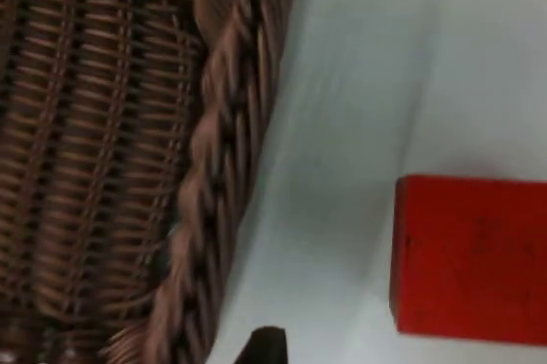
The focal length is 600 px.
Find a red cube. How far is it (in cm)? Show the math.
Position in the image: (479, 260)
Edge pixels: (475, 340), (486, 179)
Apparent size = √((486 − 475)² + (340 − 179)²) = 161 px
True size ≈ 4.8 cm
Depth = focal length × true size / apparent size = 600 × 4.8 / 161 = 17.9 cm
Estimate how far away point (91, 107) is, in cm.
22.1
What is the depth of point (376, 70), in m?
0.230
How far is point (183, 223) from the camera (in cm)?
18.1
